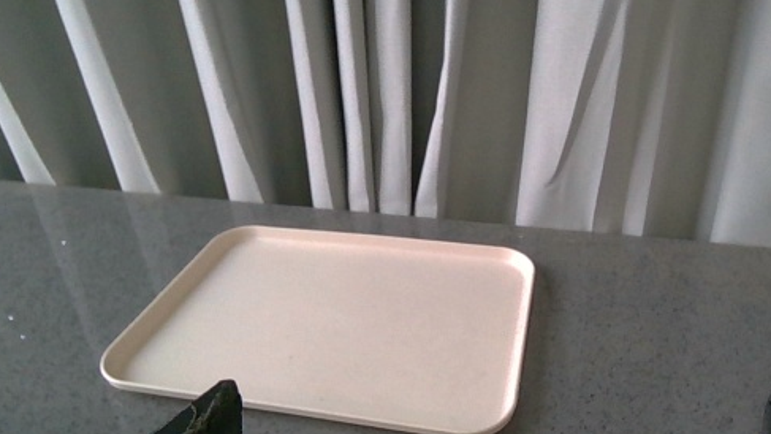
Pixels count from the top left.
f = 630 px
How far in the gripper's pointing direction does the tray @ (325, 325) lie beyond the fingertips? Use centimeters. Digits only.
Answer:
33.7
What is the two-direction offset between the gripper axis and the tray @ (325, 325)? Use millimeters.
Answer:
111 to the left; 230 down
